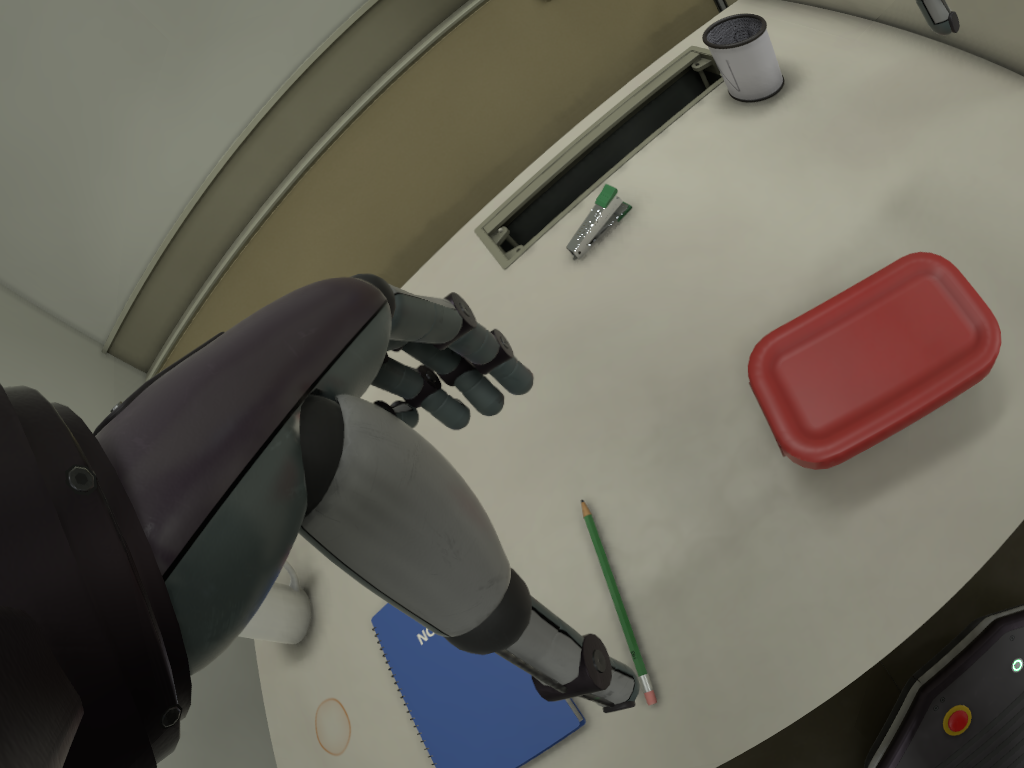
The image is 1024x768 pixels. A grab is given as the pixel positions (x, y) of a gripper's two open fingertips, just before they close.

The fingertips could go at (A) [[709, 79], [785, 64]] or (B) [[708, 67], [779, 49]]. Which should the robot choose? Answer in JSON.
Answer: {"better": "B", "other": "slips"}

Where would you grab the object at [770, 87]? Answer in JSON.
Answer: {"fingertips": [[707, 60], [777, 40]]}

